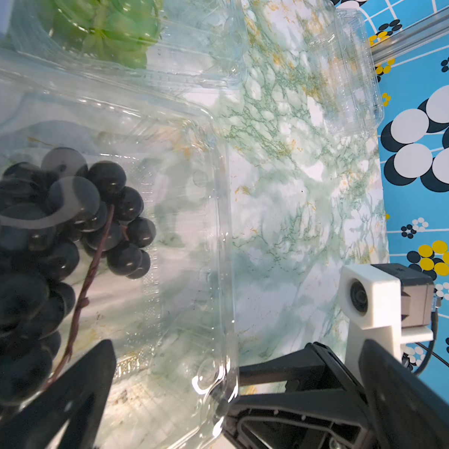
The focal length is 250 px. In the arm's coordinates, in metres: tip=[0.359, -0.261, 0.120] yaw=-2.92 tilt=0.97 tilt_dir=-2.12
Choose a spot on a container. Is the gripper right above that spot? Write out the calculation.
Container: pixel (171, 44)
Going straight down, the gripper lands at: (120, 311)
Gap right in the image ≈ 0.024 m
Gap up in the image ≈ 0.200 m
Image right, in the arm's axes = (cos(yaw), sin(yaw)) = (cos(-2.92), sin(-2.92)) = (-0.976, -0.220)
Image up, in the arm's axes = (-sin(yaw), cos(yaw)) = (0.220, -0.976)
Move = gap right * image right + gap up * image up = 0.024 * (-0.976, -0.220) + 0.200 * (0.220, -0.976) = (0.021, -0.200) m
New position = tip + move = (0.359, -0.261) + (0.021, -0.200) = (0.380, -0.461) m
Length of the move = sqrt(0.021^2 + (-0.200)^2) = 0.201 m
Lined up (within 0.02 m)? 0.201 >= 0.02, so no
